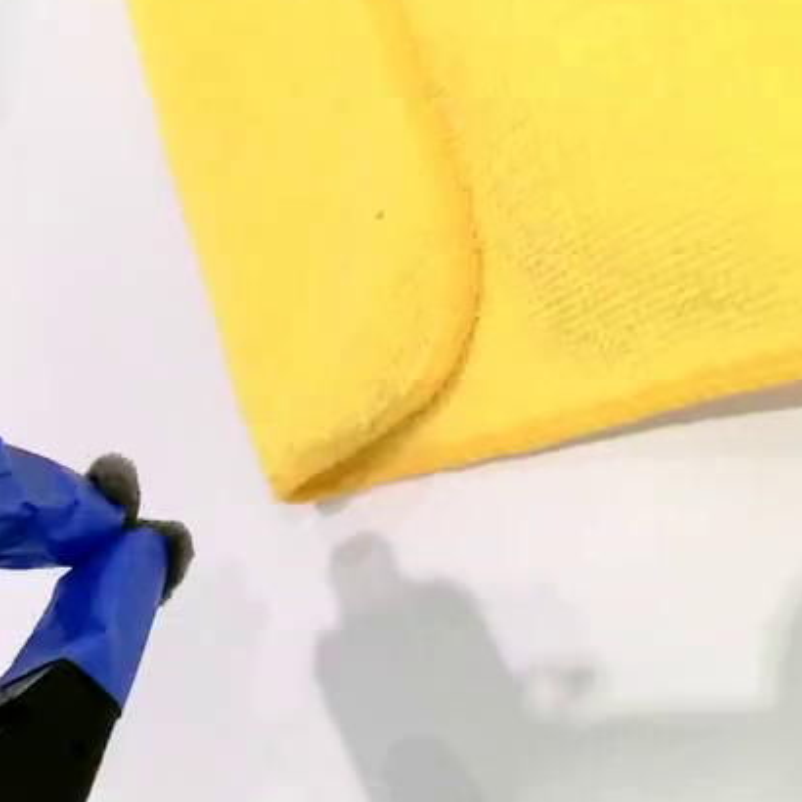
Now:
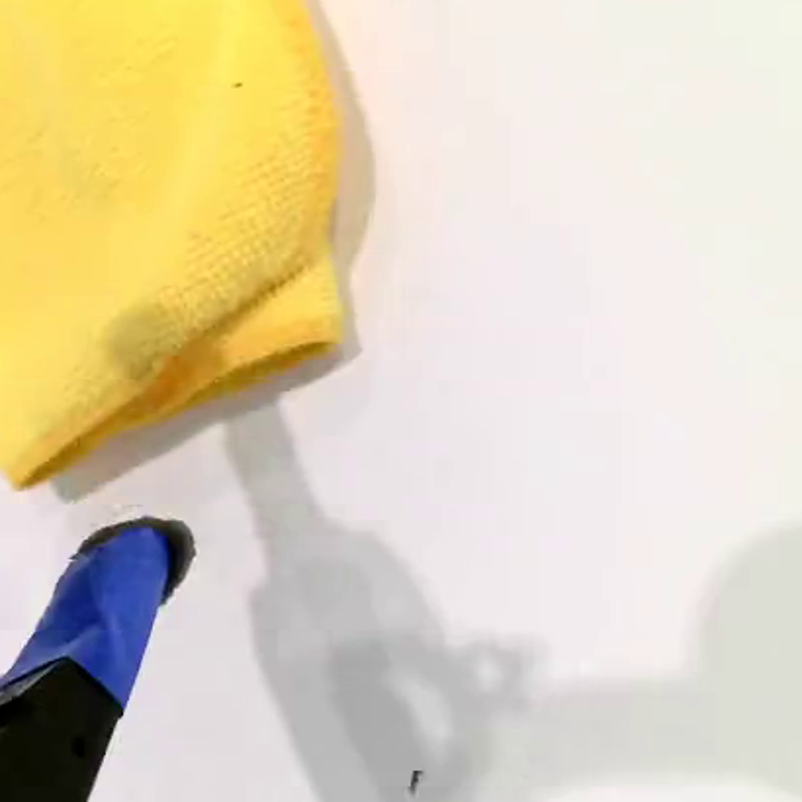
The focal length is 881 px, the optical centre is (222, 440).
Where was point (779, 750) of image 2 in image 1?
out of view
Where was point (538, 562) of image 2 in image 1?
out of view
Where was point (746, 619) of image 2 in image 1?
out of view
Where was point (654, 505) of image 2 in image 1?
out of view
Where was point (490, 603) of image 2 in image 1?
out of view
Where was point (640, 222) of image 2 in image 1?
out of view
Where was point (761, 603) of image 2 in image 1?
out of view
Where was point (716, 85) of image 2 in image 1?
out of view
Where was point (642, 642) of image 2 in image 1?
out of view
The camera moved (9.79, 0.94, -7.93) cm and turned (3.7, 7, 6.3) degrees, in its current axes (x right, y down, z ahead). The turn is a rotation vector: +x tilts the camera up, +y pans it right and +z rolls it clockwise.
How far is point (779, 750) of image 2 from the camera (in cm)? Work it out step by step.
In image 1: out of view, so can't triangulate
Estimated depth ~ 16.0 cm
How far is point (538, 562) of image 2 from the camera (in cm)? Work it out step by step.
In image 1: out of view, so can't triangulate
Estimated depth ~ 17.9 cm
